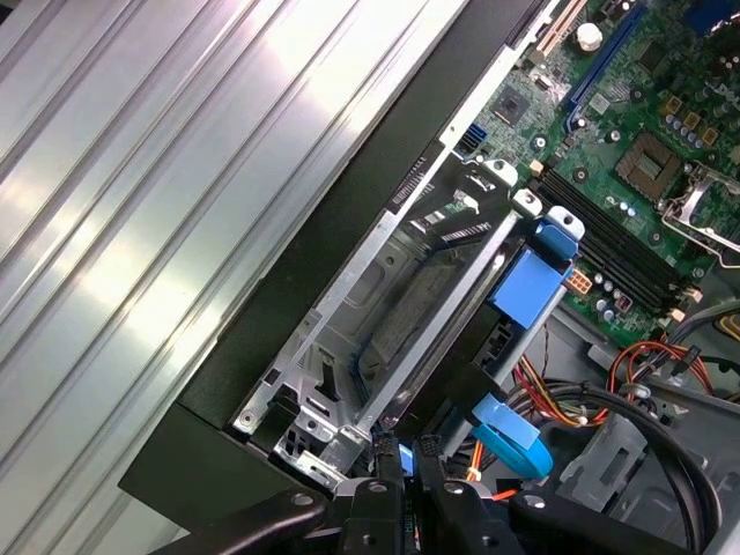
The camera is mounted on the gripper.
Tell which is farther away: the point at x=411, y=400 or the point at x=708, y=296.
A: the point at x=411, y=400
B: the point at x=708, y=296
B
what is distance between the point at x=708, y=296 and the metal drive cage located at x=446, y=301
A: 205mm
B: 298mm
B
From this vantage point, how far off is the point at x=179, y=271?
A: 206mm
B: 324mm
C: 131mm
B
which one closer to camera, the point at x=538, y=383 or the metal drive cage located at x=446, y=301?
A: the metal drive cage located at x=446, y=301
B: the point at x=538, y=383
A
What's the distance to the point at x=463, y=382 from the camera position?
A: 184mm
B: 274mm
A
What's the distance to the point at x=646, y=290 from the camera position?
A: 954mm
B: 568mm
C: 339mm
C
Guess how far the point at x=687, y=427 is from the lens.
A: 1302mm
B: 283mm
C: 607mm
B
